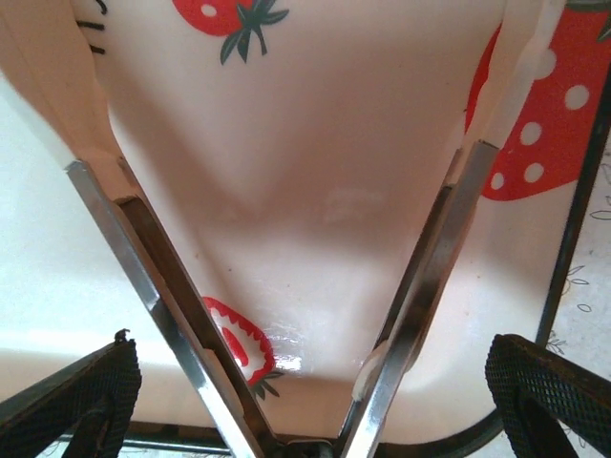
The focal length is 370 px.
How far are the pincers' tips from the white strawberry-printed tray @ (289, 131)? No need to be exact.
Close to 0.07 metres.
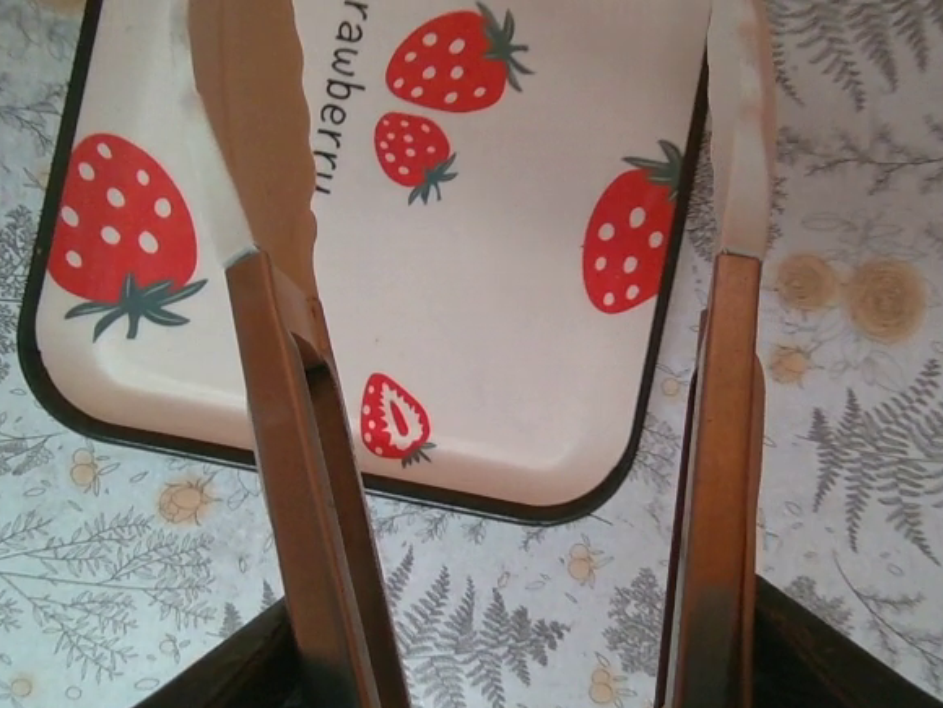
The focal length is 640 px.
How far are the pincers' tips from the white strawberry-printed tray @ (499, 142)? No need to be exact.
Close to 0.24 metres.
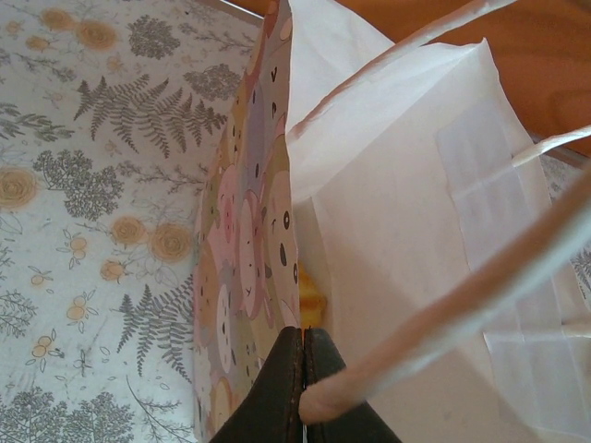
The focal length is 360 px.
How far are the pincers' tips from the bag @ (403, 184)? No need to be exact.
Close to 0.21 metres.
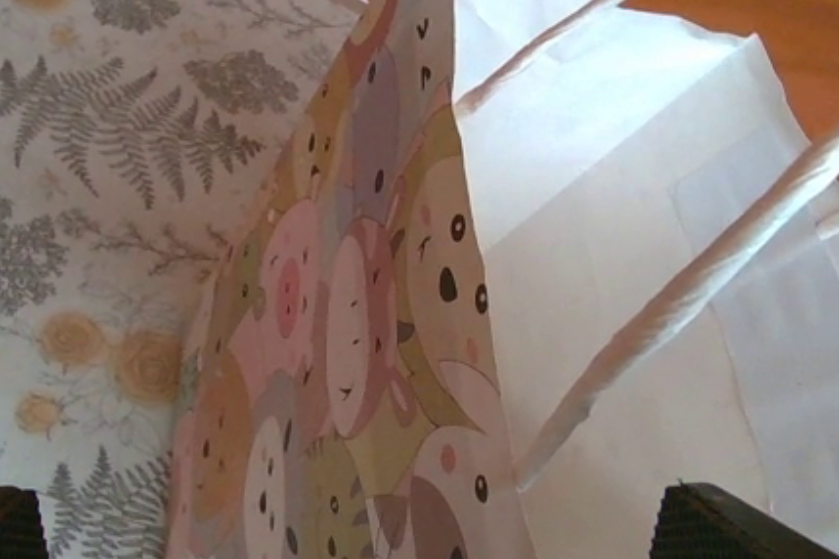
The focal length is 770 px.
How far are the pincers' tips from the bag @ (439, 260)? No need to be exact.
Close to 0.07 metres.
